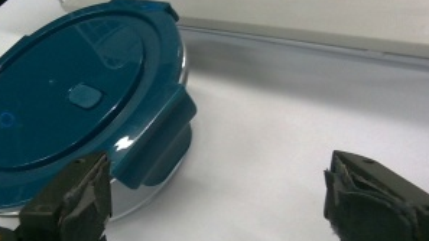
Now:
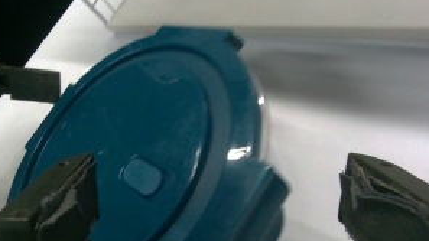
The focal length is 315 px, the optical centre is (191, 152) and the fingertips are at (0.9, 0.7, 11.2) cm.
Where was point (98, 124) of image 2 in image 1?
[50, 63]
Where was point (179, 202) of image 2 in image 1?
[112, 110]
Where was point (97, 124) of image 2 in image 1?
[49, 63]
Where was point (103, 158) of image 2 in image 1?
[53, 85]
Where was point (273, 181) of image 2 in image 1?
[184, 99]
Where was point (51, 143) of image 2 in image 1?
[2, 77]
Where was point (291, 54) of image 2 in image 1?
[220, 44]
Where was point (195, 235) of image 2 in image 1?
[122, 129]
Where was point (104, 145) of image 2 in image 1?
[54, 76]
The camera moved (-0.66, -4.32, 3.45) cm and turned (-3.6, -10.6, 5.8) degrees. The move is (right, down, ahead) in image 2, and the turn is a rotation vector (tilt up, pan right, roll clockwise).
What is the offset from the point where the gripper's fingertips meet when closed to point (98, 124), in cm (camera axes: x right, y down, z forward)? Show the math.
Match in image 1: (50, 63)
Lens distortion: small
Without the rotation = (50, 63) rotated by (3.6, 10.6, -5.8) degrees = (105, 59)
Disparity in y = 59 - 124 = -65 px
Pixels from centre = 59 - 152 = -93 px
Depth = (focal length * move down - pixels from centre * move ahead) / disparity = (315 * (-4.32) - (-93) * 3.45) / (-65) = (-1360.8 - (-320.85)) / (-65) = -1039.95 / (-65) = 16.0 cm
Right of the camera = (x - centre x) * depth / focal length = (98 - 191) * 16.0 / 315 = -4.7 cm
Down from the camera = (y - centre y) * depth / focal length = (124 - 152) * 16.0 / 315 = -1.4 cm
From the fingertips = (right, down, depth) - fingertips = (-4.7, -1.4, 16.0) - (0.9, 0.7, 11.2) = (-5.6, -2.1, 4.8) cm
Is that point where the fingertips would close? no
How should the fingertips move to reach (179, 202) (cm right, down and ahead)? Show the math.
Match in image 1: (112, 110)
Lens distortion: small
Without the rotation = (112, 110) rotated by (3.6, 10.6, -5.8) degrees = (167, 96)
Disparity in y = 96 - 202 = -106 px
Pixels from centre = 96 - 152 = -56 px
Depth = (focal length * move down - pixels from centre * move ahead) / disparity = (315 * (-4.32) - (-56) * 3.45) / (-106) = (-1360.8 - (-193.2)) / (-106) = -1167.6 / (-106) = 11.0 cm
Right of the camera = (x - centre x) * depth / focal length = (179 - 191) * 11.0 / 315 = -0.4 cm
Down from the camera = (y - centre y) * depth / focal length = (202 - 152) * 11.0 / 315 = 1.7 cm
From the fingertips = (right, down, depth) - fingertips = (-0.4, 1.7, 11.0) - (0.9, 0.7, 11.2) = (-1.3, 1.0, -0.2) cm
Is that point where the fingertips would close? yes
